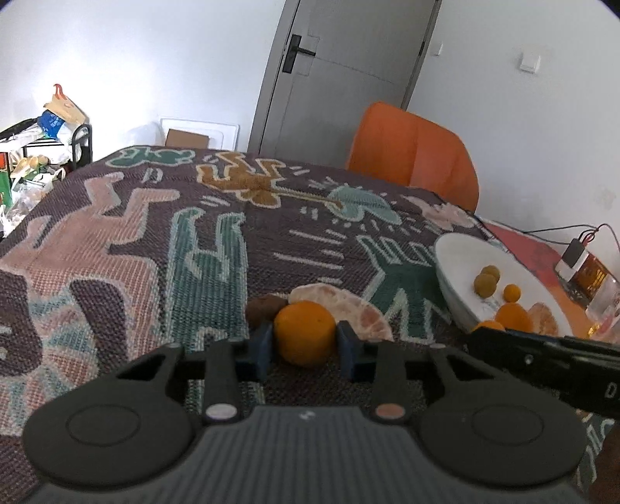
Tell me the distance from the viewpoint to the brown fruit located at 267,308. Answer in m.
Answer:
0.180
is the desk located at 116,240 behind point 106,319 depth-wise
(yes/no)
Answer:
Yes
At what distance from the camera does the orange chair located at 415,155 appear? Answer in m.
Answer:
0.795
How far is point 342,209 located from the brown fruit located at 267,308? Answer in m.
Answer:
0.219
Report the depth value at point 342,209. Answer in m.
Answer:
0.364
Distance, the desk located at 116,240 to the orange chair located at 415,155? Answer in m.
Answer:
0.823
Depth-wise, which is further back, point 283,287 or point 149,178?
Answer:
point 149,178
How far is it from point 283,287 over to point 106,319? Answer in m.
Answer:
0.132
